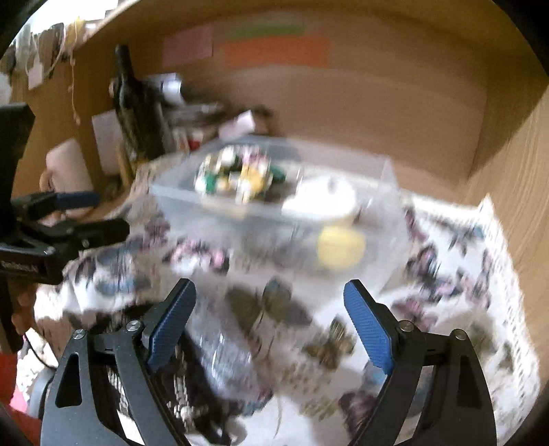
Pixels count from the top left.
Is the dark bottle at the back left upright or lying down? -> Upright
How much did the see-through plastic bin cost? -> Can't tell from the photo
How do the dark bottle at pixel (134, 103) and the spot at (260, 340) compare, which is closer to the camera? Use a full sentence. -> Between the dark bottle at pixel (134, 103) and the spot at (260, 340), the one more in the foreground is the spot at (260, 340).
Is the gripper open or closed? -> The gripper is open, with its two fingers spread apart.
